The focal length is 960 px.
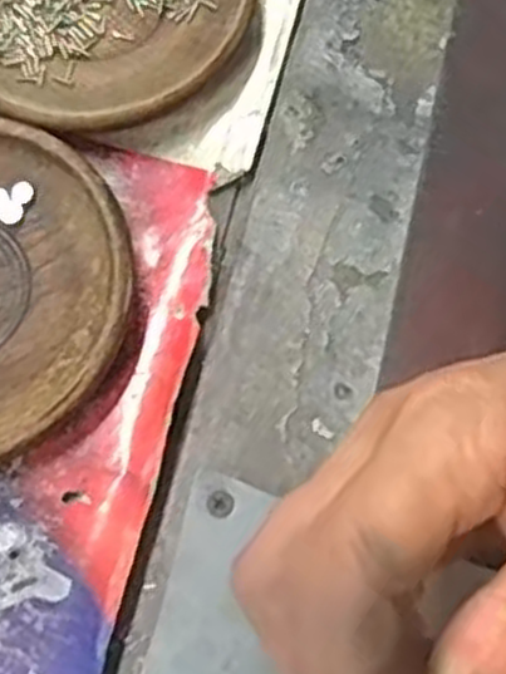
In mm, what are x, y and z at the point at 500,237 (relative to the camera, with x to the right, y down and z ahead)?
(80, -33, 318)

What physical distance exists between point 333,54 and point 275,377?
0.388 ft

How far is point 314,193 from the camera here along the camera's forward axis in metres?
0.323

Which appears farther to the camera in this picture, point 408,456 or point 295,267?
point 295,267

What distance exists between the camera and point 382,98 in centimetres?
33.3

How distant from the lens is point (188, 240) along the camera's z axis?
0.311 meters

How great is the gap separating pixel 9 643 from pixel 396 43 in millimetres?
234

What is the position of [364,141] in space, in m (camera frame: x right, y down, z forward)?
(0.038, -0.067, 0.329)

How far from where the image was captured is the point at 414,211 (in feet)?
1.050

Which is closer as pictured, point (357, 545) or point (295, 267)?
point (357, 545)

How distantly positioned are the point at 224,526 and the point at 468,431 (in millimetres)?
109

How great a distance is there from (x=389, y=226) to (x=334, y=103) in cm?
4.9

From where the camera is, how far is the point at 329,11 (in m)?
0.340

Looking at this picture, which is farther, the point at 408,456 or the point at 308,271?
the point at 308,271

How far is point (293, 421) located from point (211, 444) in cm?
2.6

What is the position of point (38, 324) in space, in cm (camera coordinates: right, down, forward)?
(-6.7, -0.4, 29.6)

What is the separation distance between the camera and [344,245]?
318 millimetres

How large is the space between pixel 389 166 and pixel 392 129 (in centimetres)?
1.4

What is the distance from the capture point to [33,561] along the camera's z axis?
283mm

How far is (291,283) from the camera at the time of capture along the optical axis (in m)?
0.314

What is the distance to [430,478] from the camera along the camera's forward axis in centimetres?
19.1
